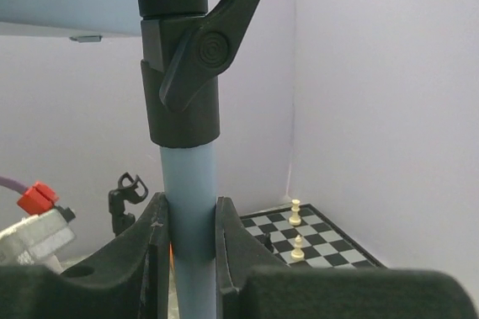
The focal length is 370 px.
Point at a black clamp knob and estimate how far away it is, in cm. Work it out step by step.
Pixel: (210, 43)
Opposite edges: (192, 27), (230, 64)
Apparent span = sqrt((230 - 192)**2 + (64 - 27)**2) = 53 px
Real span ~ 1.4 cm
Distance = focal length * real span / apparent span = 370 * 1.4 / 53 = 9.8 cm
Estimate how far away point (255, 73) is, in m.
0.837
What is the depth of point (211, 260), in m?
0.131
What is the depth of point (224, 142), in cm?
86.0
